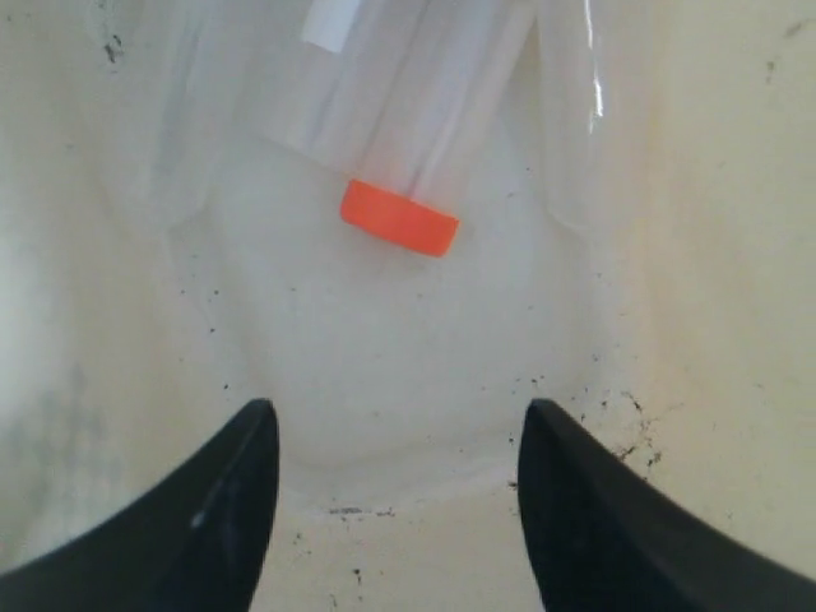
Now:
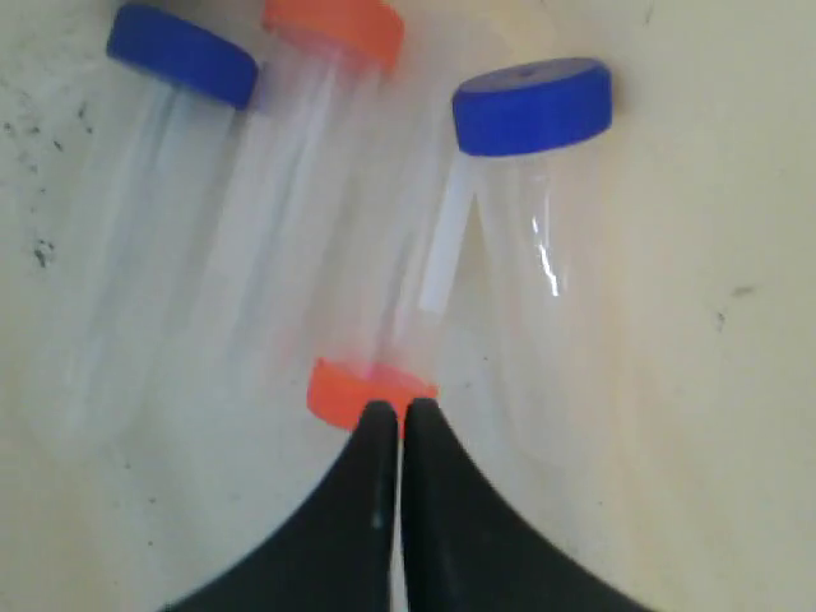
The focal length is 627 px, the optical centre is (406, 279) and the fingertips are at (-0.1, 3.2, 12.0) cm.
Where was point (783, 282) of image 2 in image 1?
out of view
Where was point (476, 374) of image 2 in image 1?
[518, 184]
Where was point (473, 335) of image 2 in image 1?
[518, 147]
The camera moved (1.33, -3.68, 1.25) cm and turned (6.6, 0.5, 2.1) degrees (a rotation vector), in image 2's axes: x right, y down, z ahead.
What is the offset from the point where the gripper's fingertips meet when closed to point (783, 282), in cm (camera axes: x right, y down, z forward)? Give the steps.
Match in image 1: out of view, so can't triangulate
Depth by eye ≈ 19.6 cm
Right of the camera = (x - centre x) × depth / focal length = (783 - 406) × 19.6 / 627 = 11.8 cm
Down from the camera = (y - centre y) × depth / focal length = (282 - 279) × 19.6 / 627 = 0.1 cm
Offset = (right, down, depth) - fingertips = (11.8, 0.1, 19.6) - (-0.1, 3.2, 12.0) = (11.9, -3.1, 7.6) cm
Is that point where the fingertips would close? no
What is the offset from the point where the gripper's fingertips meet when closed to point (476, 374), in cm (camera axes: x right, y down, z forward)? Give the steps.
Match in image 1: (518, 184)
Lens distortion: small
Without the rotation = (518, 184) rotated by (-6.6, -0.5, -2.1) degrees = (509, 253)
Shift in y = 253 - 374 = -121 px
Pixels from centre = 253 - 279 = -26 px
Depth = (focal length × move down - pixels from centre × move ahead) / shift = (627 × (-3.68) - (-26) × 1.25) / (-121) = (-2307.36 - (-32.5)) / (-121) = -2274.86 / (-121) = 18.8 cm
Right of the camera = (x - centre x) × depth / focal length = (476 - 406) × 18.8 / 627 = 2.1 cm
Down from the camera = (y - centre y) × depth / focal length = (374 - 279) × 18.8 / 627 = 2.8 cm
Offset = (right, down, depth) - fingertips = (2.1, 2.8, 18.8) - (-0.1, 3.2, 12.0) = (2.2, -0.4, 6.8) cm
Is that point where the fingertips would close? no
